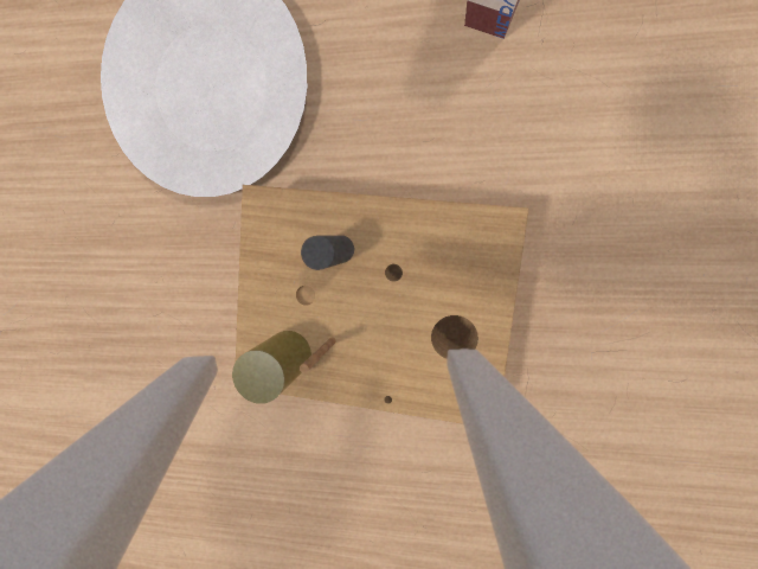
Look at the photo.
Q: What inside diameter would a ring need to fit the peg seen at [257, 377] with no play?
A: ~26 mm.
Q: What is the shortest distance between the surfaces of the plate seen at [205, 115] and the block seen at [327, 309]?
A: ~10 mm.
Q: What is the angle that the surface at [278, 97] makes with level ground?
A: ~21°.
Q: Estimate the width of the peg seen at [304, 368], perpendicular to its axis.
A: ~4 mm.
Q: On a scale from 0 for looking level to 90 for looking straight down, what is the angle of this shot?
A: ~78°.
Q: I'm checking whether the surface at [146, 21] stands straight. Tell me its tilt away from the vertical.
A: ~74°.
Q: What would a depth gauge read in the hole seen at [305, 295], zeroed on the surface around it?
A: ~5 mm.
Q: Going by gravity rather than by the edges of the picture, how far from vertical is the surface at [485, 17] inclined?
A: ~0°.
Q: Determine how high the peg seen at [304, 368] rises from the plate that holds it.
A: ~46 mm.
